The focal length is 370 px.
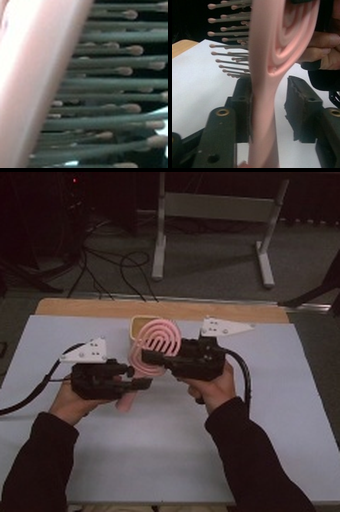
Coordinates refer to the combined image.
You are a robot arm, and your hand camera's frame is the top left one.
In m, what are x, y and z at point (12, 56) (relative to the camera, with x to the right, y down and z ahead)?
(-0.010, -0.004, 0.051)

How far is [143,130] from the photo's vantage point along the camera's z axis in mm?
82

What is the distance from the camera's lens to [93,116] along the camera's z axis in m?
0.08

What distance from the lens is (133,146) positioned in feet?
0.26

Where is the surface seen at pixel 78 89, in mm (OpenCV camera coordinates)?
(-1, 1, 75)

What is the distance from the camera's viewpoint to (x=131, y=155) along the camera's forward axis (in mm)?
81

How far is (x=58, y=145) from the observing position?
0.250 ft

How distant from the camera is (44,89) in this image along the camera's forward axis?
52 mm

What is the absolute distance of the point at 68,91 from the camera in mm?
75

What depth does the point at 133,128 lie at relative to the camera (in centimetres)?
8.1

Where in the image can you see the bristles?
(136, 103)
